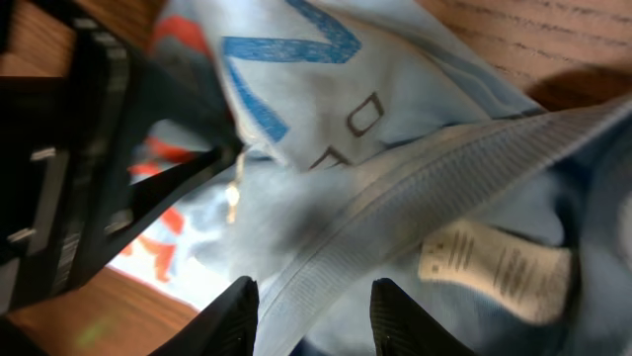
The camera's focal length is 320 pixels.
Estimate the straight-line distance from the gripper tips to the cloth seen at [435, 117]. Answer in mm. -> 69
How far forward, along the gripper's axis, is the small white label from the tips of the jaws in mm? -> 16
Is it a move to the right to line the TCP up with the small white label? Write 1 for yes and 0 for no. -> 1
